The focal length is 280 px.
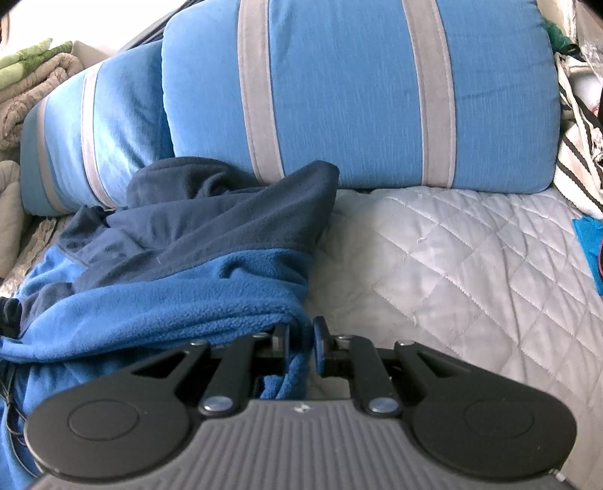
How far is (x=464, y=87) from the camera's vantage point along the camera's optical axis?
0.23 m

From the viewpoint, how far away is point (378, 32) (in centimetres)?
23.7

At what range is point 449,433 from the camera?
41 millimetres

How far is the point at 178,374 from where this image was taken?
0.06 m

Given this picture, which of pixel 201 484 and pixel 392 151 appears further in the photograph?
pixel 392 151

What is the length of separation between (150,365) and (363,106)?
0.31 m

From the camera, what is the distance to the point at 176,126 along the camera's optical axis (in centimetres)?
36.9

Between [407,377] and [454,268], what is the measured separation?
185mm

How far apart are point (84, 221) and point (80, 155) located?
0.16 m

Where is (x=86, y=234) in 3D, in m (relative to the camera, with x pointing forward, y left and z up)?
(0.368, 0.359, 0.021)

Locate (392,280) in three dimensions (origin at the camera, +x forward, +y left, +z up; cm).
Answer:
(23.6, -8.0, -3.0)

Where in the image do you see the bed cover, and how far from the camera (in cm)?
(453, 264), 22.4 cm

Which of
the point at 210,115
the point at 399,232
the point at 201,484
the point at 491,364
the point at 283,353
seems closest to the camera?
the point at 201,484

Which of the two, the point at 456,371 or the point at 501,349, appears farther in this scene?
the point at 501,349

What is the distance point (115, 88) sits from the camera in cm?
35.7

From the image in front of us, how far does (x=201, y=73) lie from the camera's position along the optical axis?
318 mm

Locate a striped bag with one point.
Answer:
(578, 158)

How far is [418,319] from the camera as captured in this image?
201 mm

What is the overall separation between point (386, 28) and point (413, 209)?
21.2cm
